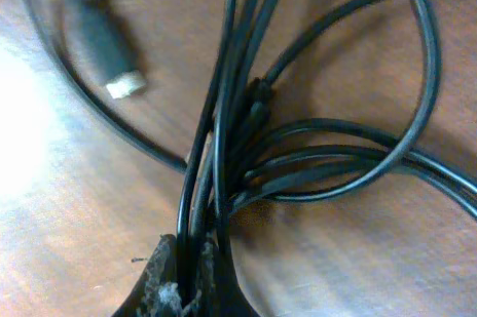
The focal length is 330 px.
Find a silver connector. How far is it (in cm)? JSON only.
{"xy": [129, 82], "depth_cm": 11.5}
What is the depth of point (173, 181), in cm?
11.2
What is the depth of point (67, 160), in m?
0.122
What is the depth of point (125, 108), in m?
0.116
